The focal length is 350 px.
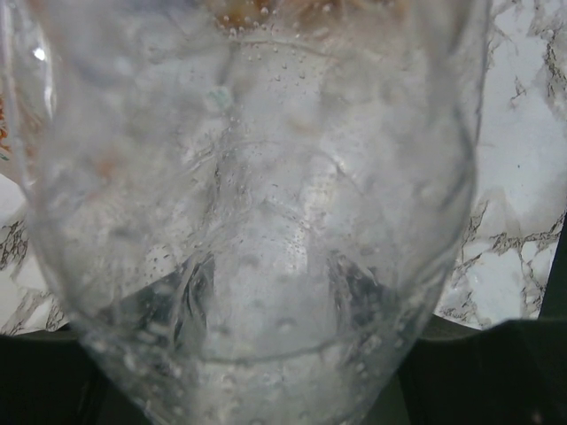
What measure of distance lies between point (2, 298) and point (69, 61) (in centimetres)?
19.8

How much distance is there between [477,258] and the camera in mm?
252

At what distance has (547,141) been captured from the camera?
0.282 metres

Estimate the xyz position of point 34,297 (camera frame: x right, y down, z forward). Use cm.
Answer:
(-19.1, 6.2, 26.0)

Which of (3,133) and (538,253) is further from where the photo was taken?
(3,133)

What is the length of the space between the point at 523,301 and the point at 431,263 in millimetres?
66

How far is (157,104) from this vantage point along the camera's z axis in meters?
0.287

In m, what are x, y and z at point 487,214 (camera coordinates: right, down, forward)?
(0.154, -0.002, 0.263)

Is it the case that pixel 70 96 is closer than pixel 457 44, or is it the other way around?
pixel 70 96

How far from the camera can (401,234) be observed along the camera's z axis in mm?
249

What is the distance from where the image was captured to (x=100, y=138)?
283 mm

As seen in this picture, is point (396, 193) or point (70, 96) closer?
point (396, 193)

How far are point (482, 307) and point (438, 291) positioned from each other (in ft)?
0.099

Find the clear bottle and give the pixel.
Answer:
(257, 221)

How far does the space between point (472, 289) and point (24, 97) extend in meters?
0.380

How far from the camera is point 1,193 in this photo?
29.4cm

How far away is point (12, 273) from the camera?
268mm

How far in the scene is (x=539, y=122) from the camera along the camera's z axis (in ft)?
0.945
